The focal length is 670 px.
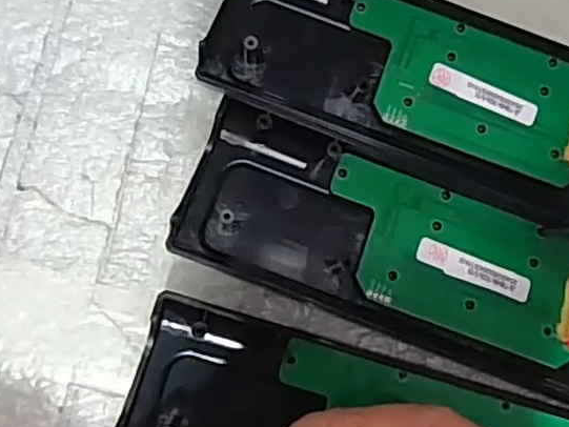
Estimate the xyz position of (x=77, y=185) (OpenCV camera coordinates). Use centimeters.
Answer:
(-8.7, -1.2, 28.6)

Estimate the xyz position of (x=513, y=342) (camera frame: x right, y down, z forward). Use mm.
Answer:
(94, 52, 278)

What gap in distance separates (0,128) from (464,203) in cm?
20.0

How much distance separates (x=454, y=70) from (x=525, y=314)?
0.11 metres

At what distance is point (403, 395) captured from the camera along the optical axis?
0.908ft

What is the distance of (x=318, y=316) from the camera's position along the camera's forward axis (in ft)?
0.95

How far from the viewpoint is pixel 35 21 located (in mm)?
290

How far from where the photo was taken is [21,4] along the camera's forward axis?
0.953ft

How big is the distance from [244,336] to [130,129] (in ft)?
0.33

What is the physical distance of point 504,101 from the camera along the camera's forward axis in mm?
286

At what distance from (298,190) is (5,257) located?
0.12 metres

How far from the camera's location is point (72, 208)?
0.29m

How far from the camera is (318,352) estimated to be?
276 millimetres

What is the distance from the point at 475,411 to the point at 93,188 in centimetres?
18.3

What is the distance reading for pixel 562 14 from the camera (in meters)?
0.30

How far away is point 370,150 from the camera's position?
28.3cm

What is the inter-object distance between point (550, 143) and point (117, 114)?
189mm

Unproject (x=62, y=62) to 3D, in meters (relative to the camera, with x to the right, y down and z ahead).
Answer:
(-0.097, -0.066, 0.289)
